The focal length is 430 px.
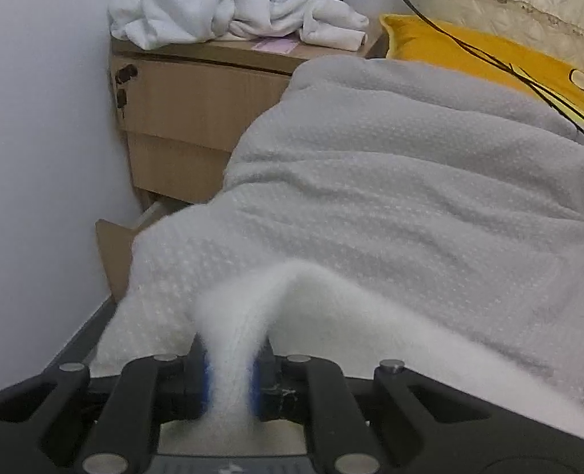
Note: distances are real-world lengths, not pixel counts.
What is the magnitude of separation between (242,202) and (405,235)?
0.406 feet

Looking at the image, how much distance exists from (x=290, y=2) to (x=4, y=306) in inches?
28.07

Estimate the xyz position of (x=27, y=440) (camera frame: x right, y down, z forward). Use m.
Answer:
(-0.044, 0.035, 0.056)

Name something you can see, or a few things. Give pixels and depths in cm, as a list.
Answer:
- wooden nightstand (188,108): 67.0 cm

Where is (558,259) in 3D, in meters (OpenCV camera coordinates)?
(0.225, 0.018, 0.304)

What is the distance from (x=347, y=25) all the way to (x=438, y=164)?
40.0 centimetres

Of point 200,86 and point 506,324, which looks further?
point 200,86

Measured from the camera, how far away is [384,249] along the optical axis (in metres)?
0.29

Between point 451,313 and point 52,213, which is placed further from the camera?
point 52,213

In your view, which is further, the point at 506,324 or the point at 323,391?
the point at 506,324

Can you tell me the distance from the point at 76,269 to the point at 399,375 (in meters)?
0.79

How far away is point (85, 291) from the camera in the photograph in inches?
30.86

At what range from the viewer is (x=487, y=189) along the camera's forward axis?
0.35 meters

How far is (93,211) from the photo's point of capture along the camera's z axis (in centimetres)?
75.1

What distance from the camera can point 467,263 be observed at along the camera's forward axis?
28.6 cm

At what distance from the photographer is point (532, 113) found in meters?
0.41

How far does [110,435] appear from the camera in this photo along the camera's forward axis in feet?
0.21

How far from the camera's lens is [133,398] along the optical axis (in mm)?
76
